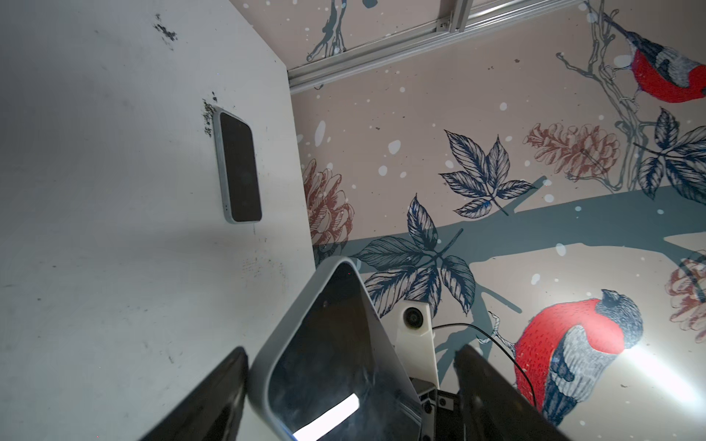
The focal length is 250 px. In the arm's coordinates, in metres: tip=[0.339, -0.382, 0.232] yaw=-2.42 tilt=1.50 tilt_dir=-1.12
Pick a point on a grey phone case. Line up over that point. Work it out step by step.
Grey phone case: at (289, 330)
Going straight down, the gripper lands: left of the image
Gap right in the image ≈ -0.021 m (measured parallel to the ground, though from here the point appears right of the landing spot)
Gap up in the image ≈ 0.002 m
Image right, in the arm's axes = (cos(yaw), sin(yaw)) = (cos(-2.42), sin(-2.42)) = (-0.751, -0.661)
Image up, in the arm's axes = (-sin(yaw), cos(yaw)) = (0.661, -0.751)
Move = gap right · image right + gap up · image up = -0.021 · (-0.751, -0.661) + 0.002 · (0.661, -0.751) = (0.017, 0.012) m
Target = tip + move = (0.339, -0.382) + (0.017, 0.012) = (0.356, -0.370) m
Distance to move = √(0.017² + 0.012²) = 0.021 m
Lined up already (within 0.02 m)? 0.021 ≥ 0.02, so no
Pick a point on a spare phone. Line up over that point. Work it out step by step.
Spare phone: at (241, 172)
Going straight down, the gripper lands: left of the image
Gap right in the image ≈ 0.058 m
Gap up in the image ≈ 0.277 m
Image right, in the arm's axes = (cos(yaw), sin(yaw)) = (cos(-2.42), sin(-2.42)) = (-0.751, -0.661)
Image up, in the arm's axes = (-sin(yaw), cos(yaw)) = (0.661, -0.751)
Move = gap right · image right + gap up · image up = 0.058 · (-0.751, -0.661) + 0.277 · (0.661, -0.751) = (0.140, -0.246) m
Target = tip + move = (0.339, -0.382) + (0.140, -0.246) = (0.479, -0.628) m
Distance to move = √(0.140² + (-0.246)²) = 0.283 m
Lined up already (within 0.02 m)? 0.283 ≥ 0.02, so no
